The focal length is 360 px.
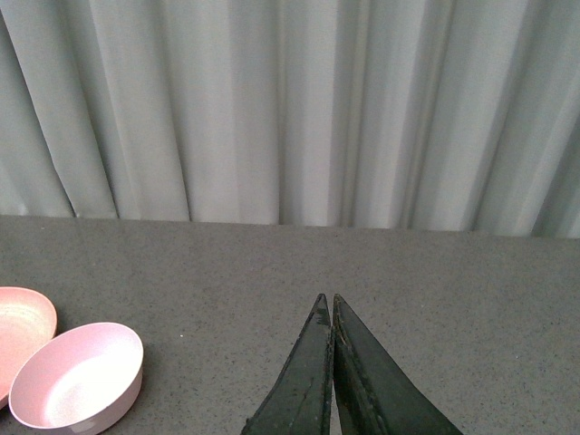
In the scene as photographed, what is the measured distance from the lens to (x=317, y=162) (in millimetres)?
642

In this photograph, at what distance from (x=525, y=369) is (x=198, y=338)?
0.397 m

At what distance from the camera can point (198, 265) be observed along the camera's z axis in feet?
1.934

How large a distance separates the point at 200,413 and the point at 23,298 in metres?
0.311

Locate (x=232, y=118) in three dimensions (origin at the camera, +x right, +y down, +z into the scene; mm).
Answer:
(-96, -172, 598)

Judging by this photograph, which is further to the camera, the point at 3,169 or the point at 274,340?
the point at 3,169

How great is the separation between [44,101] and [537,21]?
0.773 meters

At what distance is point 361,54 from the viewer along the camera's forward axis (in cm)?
58.0

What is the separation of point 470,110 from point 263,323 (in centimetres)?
47.3

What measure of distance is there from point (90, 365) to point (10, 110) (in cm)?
46.4

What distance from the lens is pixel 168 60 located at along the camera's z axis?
1.877ft

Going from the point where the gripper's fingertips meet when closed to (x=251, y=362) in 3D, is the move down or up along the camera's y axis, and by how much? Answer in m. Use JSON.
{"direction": "down", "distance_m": 0.145}

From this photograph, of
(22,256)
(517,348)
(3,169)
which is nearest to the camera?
(517,348)

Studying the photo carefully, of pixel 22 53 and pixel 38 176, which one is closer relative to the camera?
pixel 22 53

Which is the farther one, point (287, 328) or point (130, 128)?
point (130, 128)

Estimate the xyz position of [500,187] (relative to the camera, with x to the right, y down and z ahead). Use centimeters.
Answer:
(40.2, -6.7, 68.5)

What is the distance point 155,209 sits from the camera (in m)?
0.700

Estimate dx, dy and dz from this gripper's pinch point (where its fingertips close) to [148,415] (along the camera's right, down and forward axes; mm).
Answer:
(-156, 180, 273)

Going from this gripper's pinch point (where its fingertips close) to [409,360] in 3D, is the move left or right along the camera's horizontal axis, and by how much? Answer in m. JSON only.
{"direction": "right", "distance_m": 0.135}

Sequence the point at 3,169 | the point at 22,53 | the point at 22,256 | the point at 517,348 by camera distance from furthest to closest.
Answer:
the point at 3,169, the point at 22,256, the point at 22,53, the point at 517,348

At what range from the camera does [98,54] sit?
0.559 meters

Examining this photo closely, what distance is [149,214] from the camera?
705 millimetres

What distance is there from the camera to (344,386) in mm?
79

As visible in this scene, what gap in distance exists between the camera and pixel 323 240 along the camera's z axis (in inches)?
25.82

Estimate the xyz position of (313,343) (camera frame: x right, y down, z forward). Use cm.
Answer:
(0.5, 2.7, 7.9)

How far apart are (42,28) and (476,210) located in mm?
799

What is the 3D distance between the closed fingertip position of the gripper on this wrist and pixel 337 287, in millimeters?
455
